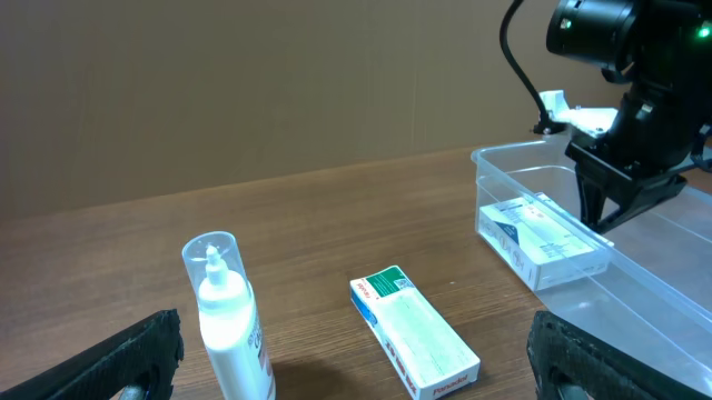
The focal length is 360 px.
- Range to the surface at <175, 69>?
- 50.8cm
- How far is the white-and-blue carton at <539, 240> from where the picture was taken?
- 33.4cm
